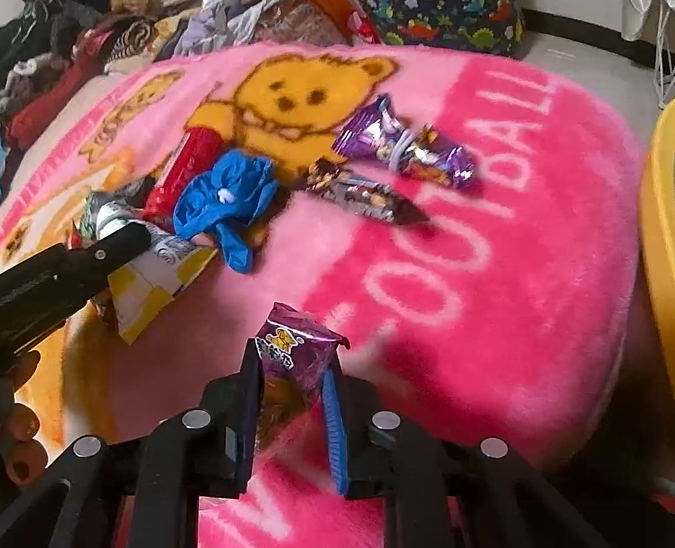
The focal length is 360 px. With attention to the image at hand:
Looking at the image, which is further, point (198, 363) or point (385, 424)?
point (198, 363)

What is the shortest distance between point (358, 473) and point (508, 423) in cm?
9.2

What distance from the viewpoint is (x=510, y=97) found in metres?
0.194

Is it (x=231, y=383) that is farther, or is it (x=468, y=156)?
(x=468, y=156)

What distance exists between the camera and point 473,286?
0.499 feet

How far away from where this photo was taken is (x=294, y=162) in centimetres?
23.4

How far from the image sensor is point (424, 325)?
0.151m

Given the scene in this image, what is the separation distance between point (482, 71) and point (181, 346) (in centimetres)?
26.9

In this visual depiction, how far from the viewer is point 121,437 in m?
0.157

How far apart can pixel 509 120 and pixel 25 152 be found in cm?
151.0

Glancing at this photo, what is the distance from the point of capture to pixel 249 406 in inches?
3.28

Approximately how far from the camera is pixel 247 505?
0.412 ft

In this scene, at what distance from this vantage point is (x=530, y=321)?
0.140 metres

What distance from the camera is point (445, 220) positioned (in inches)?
6.72

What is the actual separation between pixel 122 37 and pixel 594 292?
5.577 feet

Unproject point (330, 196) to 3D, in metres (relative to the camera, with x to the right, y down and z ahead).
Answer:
(-0.004, -0.042, 0.191)

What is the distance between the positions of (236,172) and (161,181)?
2.72 inches

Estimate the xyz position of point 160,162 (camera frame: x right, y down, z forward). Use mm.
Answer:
(-156, -100, 280)

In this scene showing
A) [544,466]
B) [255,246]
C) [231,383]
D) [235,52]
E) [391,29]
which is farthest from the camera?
[391,29]

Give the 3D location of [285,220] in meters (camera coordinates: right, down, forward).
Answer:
(-0.030, -0.031, 0.203)

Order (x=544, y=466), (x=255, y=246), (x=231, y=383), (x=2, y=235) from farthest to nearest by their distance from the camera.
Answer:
(x=2, y=235) → (x=255, y=246) → (x=544, y=466) → (x=231, y=383)

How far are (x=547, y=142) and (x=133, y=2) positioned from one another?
1.630m
